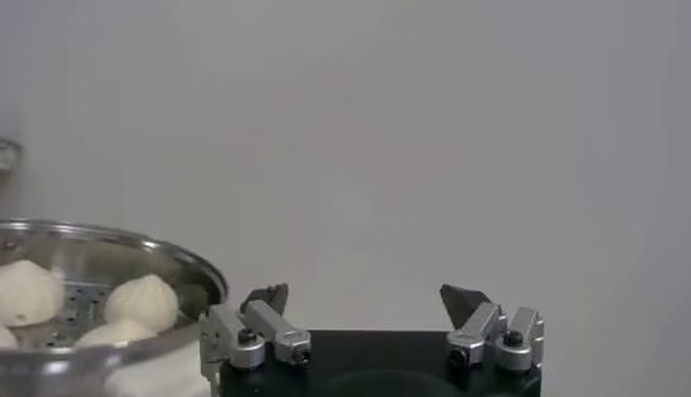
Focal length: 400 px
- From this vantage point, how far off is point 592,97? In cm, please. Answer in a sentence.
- From the viewpoint of this photo, point 592,97 is 44.6 centimetres away.
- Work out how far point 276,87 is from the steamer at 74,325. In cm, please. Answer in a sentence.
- The segment joining point 276,87 and the steamer at 74,325 has a length of 38.8 centimetres.
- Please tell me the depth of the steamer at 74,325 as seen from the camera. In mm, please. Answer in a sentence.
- The estimated depth of the steamer at 74,325 from the camera is 412 millimetres.
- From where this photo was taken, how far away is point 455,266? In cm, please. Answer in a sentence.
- From the viewpoint of this photo, point 455,266 is 48.3 centimetres away.
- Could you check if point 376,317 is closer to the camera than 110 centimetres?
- Yes
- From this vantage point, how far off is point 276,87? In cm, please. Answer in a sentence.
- The z-distance from the camera to point 276,87 is 59.2 centimetres.
